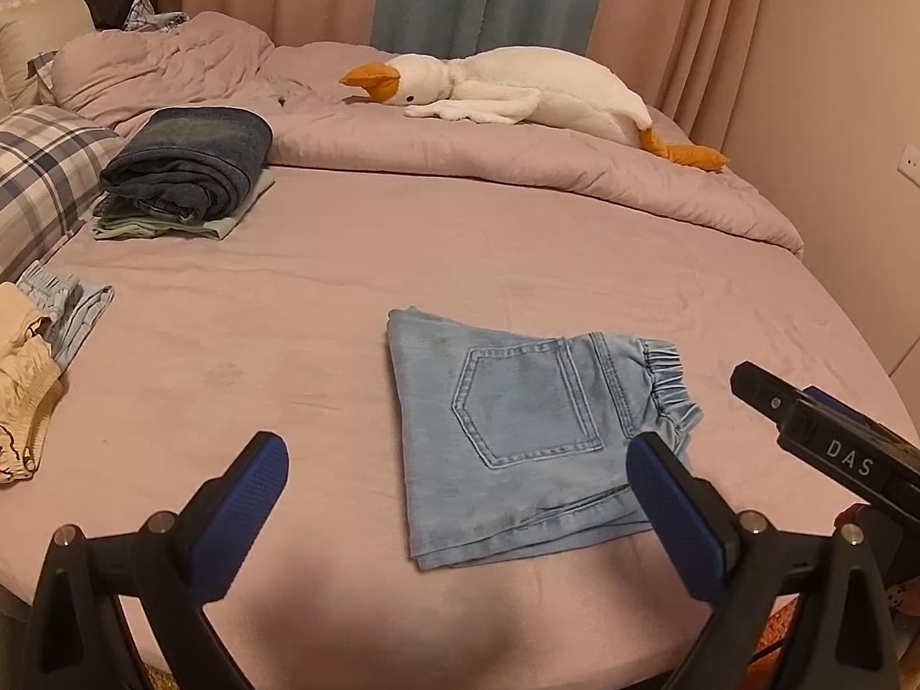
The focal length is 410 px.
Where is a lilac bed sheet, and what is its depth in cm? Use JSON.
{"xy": [216, 343], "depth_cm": 31.7}
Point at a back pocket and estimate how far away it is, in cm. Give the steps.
Pixel: (521, 405)
Edge pixels: (455, 413), (583, 391)
Size in pixels = √((583 - 455)² + (413 - 391)²) = 130 px
True size ≈ 9.7 cm
Depth = focal length · true size / size in pixels = 410 · 9.7 / 130 = 30.6 cm
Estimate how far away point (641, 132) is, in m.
0.804
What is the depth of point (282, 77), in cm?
84.6
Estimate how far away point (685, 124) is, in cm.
136.9
